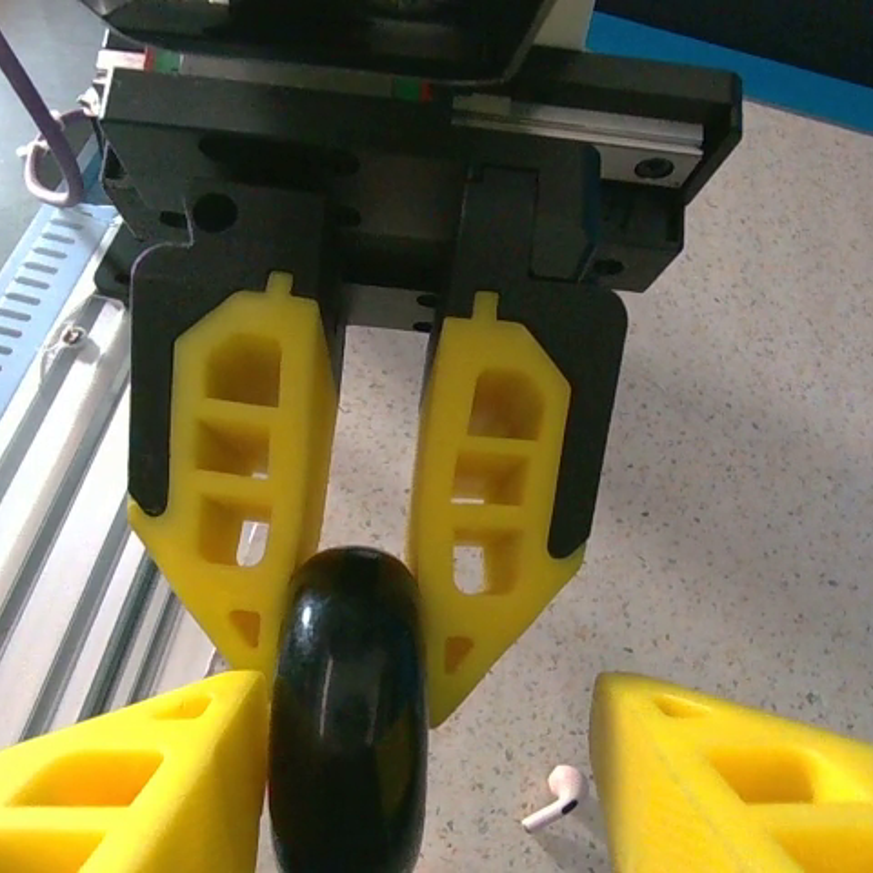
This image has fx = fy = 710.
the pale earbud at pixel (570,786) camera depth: 29.5 centimetres.
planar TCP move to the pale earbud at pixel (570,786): 6.0 centimetres to the right, 18.6 centimetres down.
